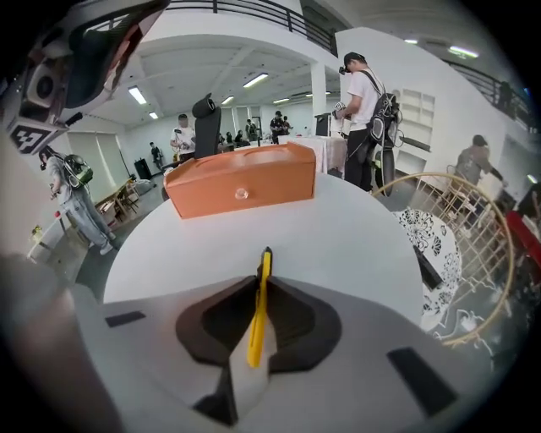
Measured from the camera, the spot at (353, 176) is 105.7 cm away.
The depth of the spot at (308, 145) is 114.7 cm.
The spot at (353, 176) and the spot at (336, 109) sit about 65.6 cm from each other.
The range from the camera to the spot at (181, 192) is 17.3 cm.
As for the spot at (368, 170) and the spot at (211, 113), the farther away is the spot at (368, 170).
